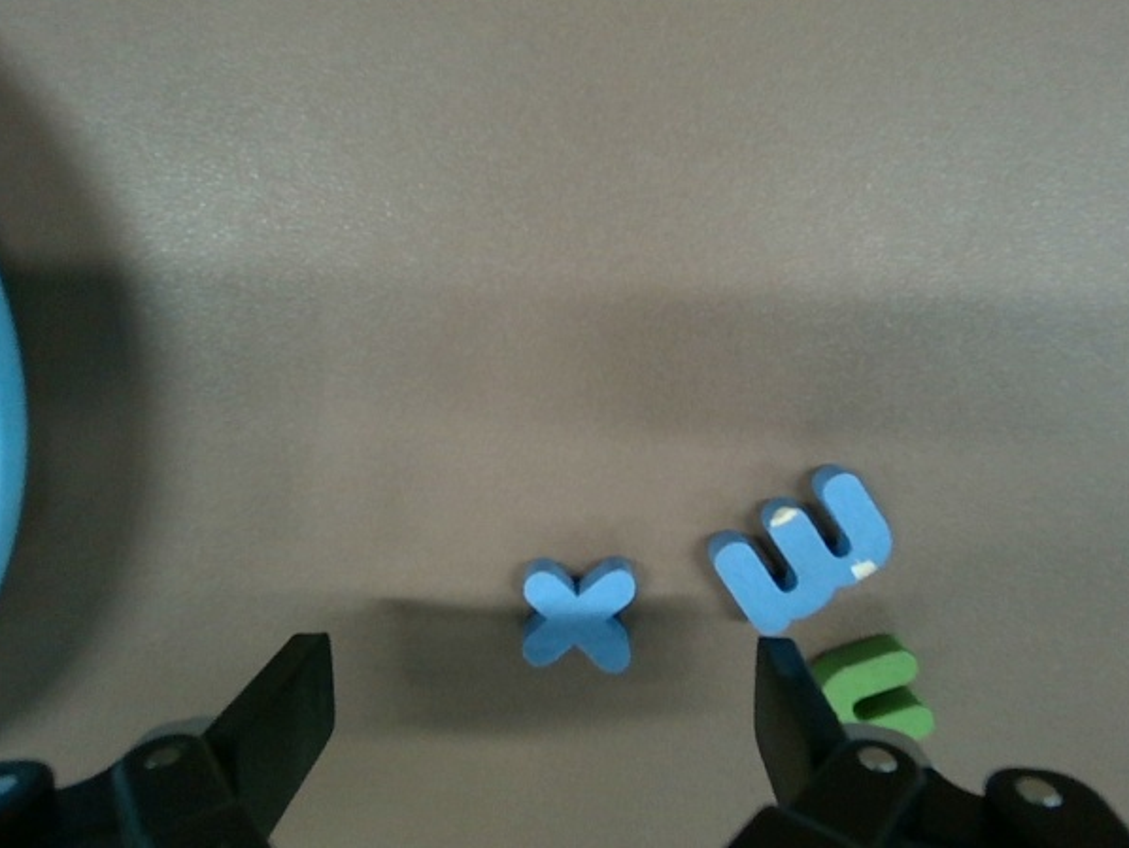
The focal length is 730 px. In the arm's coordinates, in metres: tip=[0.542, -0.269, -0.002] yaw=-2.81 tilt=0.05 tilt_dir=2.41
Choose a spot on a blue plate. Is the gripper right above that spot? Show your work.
Blue plate: pixel (2, 386)
Spot straight below the gripper: (544, 668)
Gap right in the picture ≈ -0.092 m
Gap up in the picture ≈ 0.071 m
Picture right, in the arm's axes = (cos(yaw), sin(yaw)) = (cos(-2.81), sin(-2.81)) = (-0.946, -0.326)
Picture up, in the arm's axes = (-sin(yaw), cos(yaw)) = (0.326, -0.946)
Move = gap right × picture right + gap up × picture up = -0.092 × (-0.946, -0.326) + 0.071 × (0.326, -0.946) = (0.110, -0.037) m
New position = tip + move = (0.542, -0.269) + (0.110, -0.037) = (0.652, -0.306) m
Distance to move = √(0.110² + (-0.037)²) = 0.116 m
Lined up (within 0.02 m)? 0.116 ≥ 0.02, so no
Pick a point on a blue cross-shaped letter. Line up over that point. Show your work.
Blue cross-shaped letter: pixel (572, 612)
Spot straight below the gripper: (544, 668)
Gap right in the picture ≈ 0.006 m
Gap up in the picture ≈ 0.016 m
Picture right, in the arm's axes = (cos(yaw), sin(yaw)) = (cos(-2.81), sin(-2.81)) = (-0.946, -0.326)
Picture up, in the arm's axes = (-sin(yaw), cos(yaw)) = (0.326, -0.946)
Move = gap right × picture right + gap up × picture up = 0.006 × (-0.946, -0.326) + 0.016 × (0.326, -0.946) = (0.000, -0.017) m
New position = tip + move = (0.542, -0.269) + (0.000, -0.017) = (0.542, -0.286) m
Distance to move = √(0.000² + (-0.017)²) = 0.017 m
Lined up already (within 0.02 m)? 0.017 < 0.02, so yes
